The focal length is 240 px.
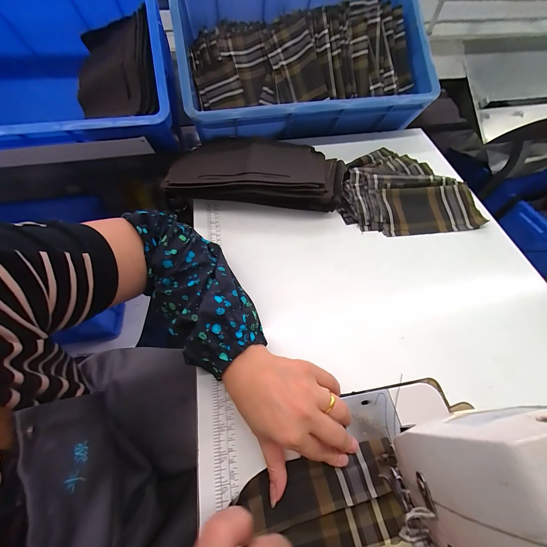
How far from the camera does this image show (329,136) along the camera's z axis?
0.56 m

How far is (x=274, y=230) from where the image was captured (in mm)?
422

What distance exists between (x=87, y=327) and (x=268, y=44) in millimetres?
795

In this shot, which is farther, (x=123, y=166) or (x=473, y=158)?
(x=473, y=158)

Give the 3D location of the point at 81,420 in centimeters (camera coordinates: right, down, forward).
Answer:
(-19.3, 14.8, 24.4)

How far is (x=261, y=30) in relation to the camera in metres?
0.54

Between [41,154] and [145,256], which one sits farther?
[41,154]

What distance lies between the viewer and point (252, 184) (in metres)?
0.39

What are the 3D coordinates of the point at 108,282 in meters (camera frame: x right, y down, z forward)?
(-0.183, 0.010, 0.269)

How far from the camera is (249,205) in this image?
44.5 cm

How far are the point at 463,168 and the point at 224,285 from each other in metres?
1.30

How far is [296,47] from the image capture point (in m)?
0.51

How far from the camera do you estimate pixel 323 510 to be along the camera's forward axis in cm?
23.1

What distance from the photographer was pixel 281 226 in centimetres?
42.6

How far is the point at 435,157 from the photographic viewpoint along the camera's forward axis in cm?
55.2

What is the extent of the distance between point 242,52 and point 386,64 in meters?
0.31

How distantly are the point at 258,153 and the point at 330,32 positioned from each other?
0.31m

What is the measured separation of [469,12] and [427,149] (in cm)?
58.5

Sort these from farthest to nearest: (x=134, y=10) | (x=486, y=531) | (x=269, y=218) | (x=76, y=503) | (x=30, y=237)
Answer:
(x=134, y=10) > (x=269, y=218) > (x=76, y=503) > (x=30, y=237) > (x=486, y=531)

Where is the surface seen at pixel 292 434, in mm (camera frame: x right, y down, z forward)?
(17, 147, 222)

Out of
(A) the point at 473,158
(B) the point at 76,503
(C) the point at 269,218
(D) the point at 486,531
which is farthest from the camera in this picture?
(A) the point at 473,158

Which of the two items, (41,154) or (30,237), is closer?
(30,237)

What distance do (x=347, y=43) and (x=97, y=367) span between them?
0.81 metres
